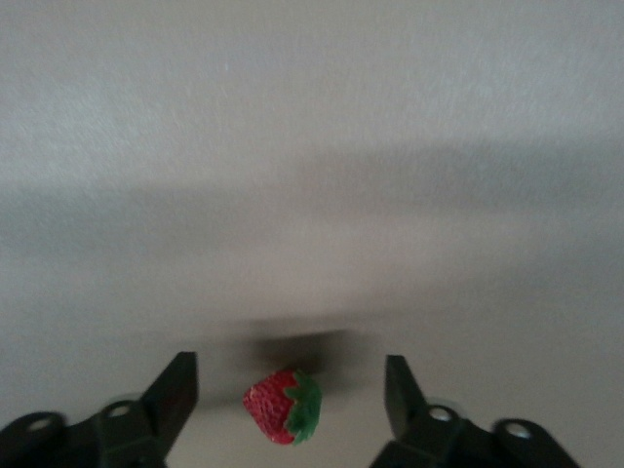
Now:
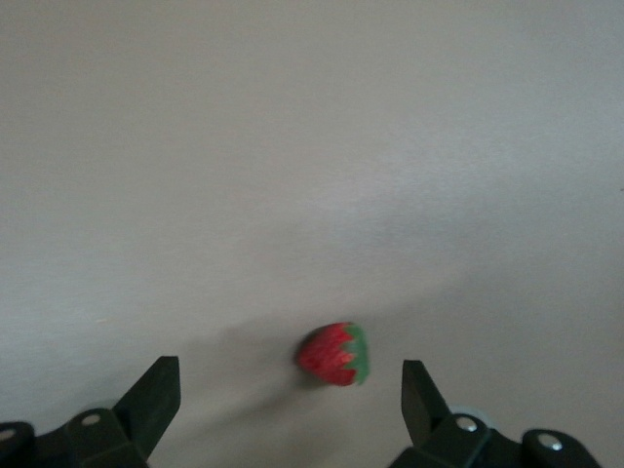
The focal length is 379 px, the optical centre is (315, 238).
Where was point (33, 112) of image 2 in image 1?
out of view
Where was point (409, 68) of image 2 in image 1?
out of view
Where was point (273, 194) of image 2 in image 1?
out of view
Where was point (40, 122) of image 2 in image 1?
out of view
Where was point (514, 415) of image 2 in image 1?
out of view
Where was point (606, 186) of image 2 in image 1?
out of view
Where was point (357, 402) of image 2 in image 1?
[546, 97]
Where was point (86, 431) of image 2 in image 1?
on the gripper
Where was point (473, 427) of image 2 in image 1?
on the gripper
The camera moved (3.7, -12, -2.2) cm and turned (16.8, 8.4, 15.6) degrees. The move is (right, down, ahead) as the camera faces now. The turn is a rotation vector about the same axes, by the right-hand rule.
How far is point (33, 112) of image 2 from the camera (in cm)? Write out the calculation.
In image 1: out of view, so can't triangulate
Estimated depth ≈ 19.2 cm
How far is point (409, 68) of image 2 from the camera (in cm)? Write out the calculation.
In image 1: out of view, so can't triangulate
Estimated depth ≈ 23.9 cm
